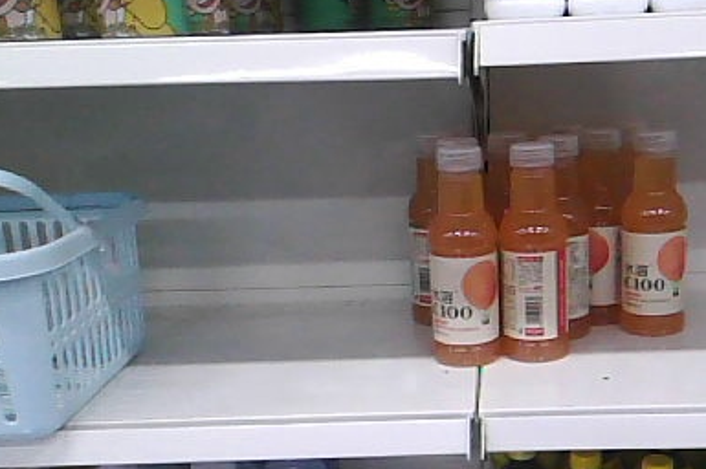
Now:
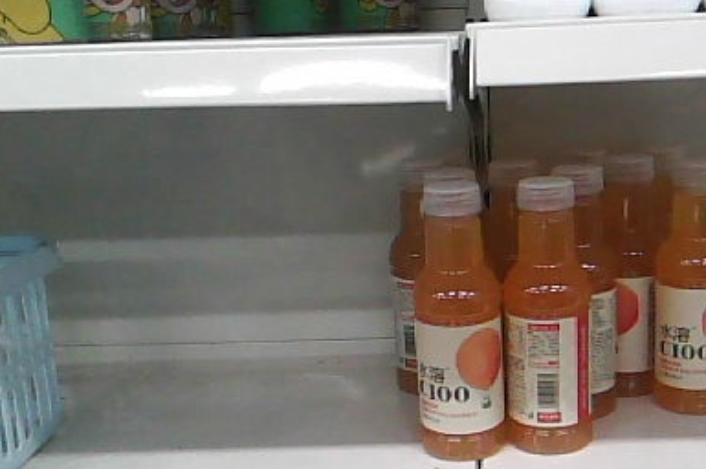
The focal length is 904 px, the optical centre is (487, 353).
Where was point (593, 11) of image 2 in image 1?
[567, 13]
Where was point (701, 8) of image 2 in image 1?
[648, 9]
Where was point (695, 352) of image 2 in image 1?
[652, 285]
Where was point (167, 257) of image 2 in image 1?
[221, 216]
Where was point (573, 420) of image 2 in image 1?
[553, 334]
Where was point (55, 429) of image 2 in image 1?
[141, 347]
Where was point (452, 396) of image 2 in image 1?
[458, 314]
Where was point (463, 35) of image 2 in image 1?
[469, 30]
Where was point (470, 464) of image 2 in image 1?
[472, 369]
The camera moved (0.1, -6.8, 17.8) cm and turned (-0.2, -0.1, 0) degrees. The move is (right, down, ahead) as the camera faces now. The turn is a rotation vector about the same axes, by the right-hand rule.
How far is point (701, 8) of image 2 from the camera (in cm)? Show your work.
In image 1: (648, 9)
Lens distortion: small
With the camera's turn undone = (648, 9) rotated by (0.2, 0.1, 0) degrees = (650, 5)
Shift in x = 650 - 701 = -51 px
Pixels from centre = 650 - 487 = 163 px
Depth = (focal length · move right - pixels from centre · move ahead) / shift = (904 · 0.1 - 163 · 17.8) / (-51) = (90.4 - 2901.4) / (-51) = -2811 / (-51) = 55.1 cm
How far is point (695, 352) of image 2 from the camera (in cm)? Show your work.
In image 1: (652, 285)
Lens distortion: small
With the camera's turn undone = (652, 285) rotated by (0.2, 0.1, 0) degrees = (654, 282)
Shift in y = 282 - 352 = -70 px
Pixels from centre = 282 - 353 = -71 px
Depth = (focal length · move down - pixels from centre · move ahead) / shift = (904 · (-6.8) - (-71) · 17.8) / (-70) = (-6147.2 - (-1263.8)) / (-70) = -4883.4 / (-70) = 69.8 cm
